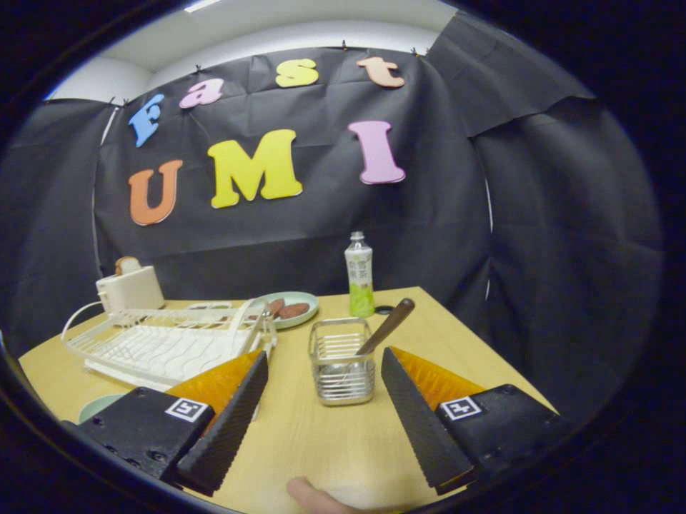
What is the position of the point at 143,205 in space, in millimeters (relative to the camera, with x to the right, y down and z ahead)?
(-834, -264, 669)

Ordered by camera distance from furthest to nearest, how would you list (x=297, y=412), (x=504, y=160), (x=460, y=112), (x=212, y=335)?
(x=460, y=112)
(x=504, y=160)
(x=212, y=335)
(x=297, y=412)

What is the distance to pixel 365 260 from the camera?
0.472m

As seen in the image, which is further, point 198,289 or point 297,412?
point 198,289

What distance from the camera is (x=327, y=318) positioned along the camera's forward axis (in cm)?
52.5

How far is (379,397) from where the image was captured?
0.244 metres

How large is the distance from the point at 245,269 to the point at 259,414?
61.0 cm

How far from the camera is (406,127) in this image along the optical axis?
700mm

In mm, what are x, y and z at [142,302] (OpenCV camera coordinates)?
(-600, 154, 481)

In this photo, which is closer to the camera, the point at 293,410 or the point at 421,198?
the point at 293,410

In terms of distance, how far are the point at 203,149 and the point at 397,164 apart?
73.5 cm

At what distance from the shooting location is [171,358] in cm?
28.6

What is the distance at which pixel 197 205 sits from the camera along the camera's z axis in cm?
70.3

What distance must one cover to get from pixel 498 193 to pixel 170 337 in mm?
1073

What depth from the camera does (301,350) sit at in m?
0.393

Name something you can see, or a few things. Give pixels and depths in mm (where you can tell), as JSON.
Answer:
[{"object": "basket", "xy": [341, 360], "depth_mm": 225}, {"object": "table", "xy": [304, 442]}]

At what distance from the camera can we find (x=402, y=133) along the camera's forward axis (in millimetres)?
704

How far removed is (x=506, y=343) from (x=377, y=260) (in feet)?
1.992
